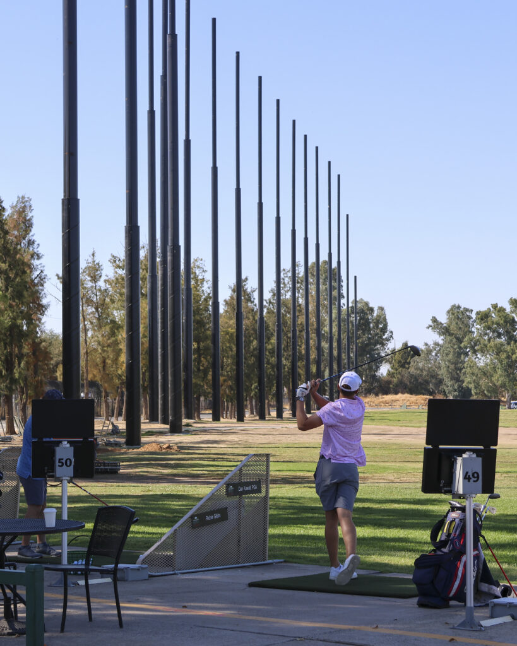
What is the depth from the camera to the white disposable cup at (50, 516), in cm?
812.5
